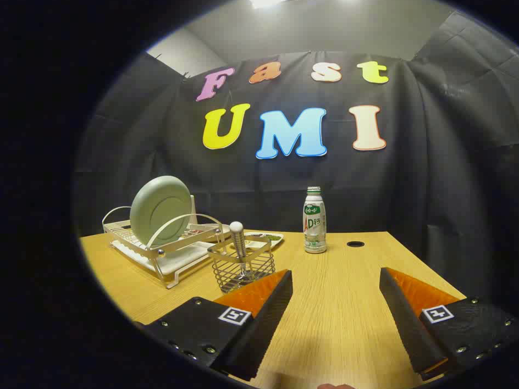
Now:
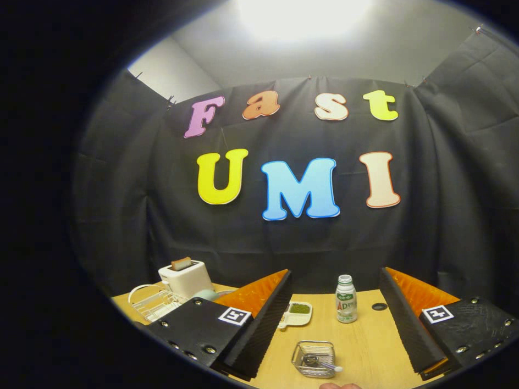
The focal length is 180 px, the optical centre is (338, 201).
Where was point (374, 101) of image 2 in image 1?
[367, 69]
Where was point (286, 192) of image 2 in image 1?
[279, 134]
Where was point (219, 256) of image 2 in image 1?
[212, 197]
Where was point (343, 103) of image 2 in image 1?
[338, 69]
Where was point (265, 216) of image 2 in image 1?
[258, 155]
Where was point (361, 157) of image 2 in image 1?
[350, 109]
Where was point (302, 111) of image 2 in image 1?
[300, 75]
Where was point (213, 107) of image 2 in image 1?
[223, 76]
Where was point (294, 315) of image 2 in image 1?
[262, 242]
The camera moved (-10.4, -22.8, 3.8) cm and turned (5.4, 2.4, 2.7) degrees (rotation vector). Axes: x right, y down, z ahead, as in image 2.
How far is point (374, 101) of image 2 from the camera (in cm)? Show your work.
Match in image 1: (367, 69)
Lens distortion: too large to triangulate
Estimated depth ≈ 88.2 cm
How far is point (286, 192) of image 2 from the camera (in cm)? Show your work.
Match in image 1: (279, 134)
Lens distortion: too large to triangulate
Estimated depth ≈ 77.9 cm
